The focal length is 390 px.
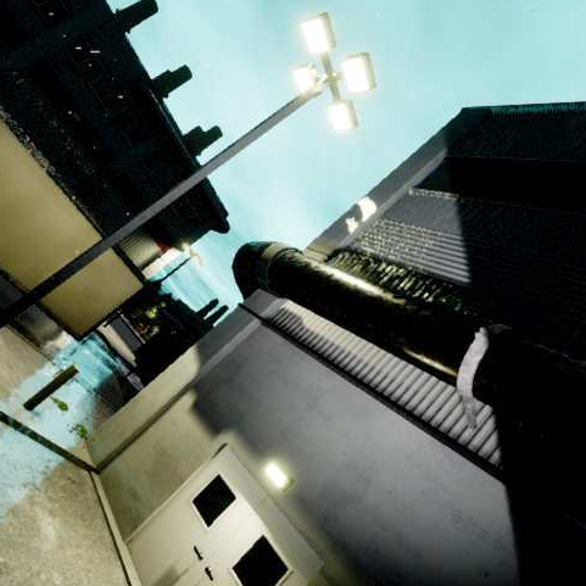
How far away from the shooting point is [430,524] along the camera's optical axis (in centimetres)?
517

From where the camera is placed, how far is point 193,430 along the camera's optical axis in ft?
26.4

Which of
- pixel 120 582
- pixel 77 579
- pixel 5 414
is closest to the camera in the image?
pixel 77 579

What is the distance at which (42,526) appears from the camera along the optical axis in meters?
5.31

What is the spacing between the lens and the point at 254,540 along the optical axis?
235 inches

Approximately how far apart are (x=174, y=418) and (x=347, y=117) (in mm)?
8281

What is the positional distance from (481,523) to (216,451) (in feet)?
15.5

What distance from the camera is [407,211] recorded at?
35.7 ft

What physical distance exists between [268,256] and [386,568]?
611cm

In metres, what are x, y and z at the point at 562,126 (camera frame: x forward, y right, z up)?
(10.95, 7.21, 4.42)

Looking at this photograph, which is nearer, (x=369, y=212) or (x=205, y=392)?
(x=205, y=392)

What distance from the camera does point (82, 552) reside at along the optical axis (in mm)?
5604

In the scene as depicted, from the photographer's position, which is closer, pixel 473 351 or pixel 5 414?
pixel 473 351

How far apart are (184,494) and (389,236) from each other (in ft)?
25.2

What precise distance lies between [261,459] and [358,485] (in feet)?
6.23

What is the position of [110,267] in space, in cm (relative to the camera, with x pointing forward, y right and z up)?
(1195, -560, 75)

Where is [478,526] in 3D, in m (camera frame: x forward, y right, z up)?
(4.95, 2.45, -3.10)

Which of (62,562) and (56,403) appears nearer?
(62,562)

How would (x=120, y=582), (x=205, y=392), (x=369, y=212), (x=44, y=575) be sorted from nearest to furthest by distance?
1. (x=44, y=575)
2. (x=120, y=582)
3. (x=205, y=392)
4. (x=369, y=212)

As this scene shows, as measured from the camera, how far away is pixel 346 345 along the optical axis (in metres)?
8.16

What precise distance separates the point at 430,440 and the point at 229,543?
145 inches

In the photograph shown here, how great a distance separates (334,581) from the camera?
5080 mm

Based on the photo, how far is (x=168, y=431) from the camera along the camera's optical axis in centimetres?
829
